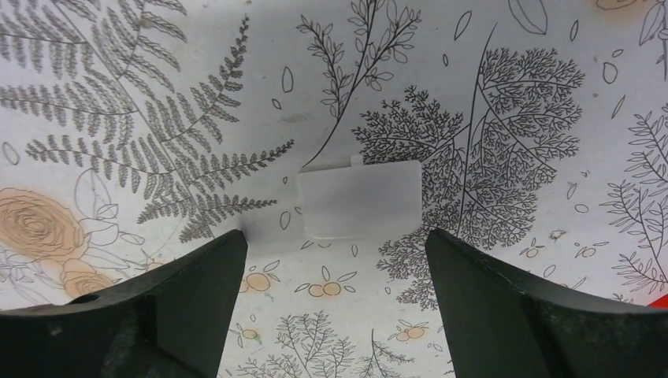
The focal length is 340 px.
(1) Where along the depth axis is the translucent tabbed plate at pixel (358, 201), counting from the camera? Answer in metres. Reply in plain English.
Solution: In camera coordinates, the translucent tabbed plate at pixel (358, 201) has a depth of 0.138 metres.
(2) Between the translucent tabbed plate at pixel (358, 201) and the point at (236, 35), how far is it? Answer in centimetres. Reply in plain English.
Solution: The distance of the point at (236, 35) from the translucent tabbed plate at pixel (358, 201) is about 7.4 centimetres.
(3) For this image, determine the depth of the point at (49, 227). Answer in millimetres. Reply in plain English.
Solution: Measured from the camera, the point at (49, 227) is 147 millimetres away.
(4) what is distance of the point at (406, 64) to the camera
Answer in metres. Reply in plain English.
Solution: The distance from the camera to the point at (406, 64) is 0.114 metres.
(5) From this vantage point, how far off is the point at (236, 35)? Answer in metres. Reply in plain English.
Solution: From the lens, the point at (236, 35) is about 0.108 metres away.
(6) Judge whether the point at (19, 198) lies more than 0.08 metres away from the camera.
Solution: Yes
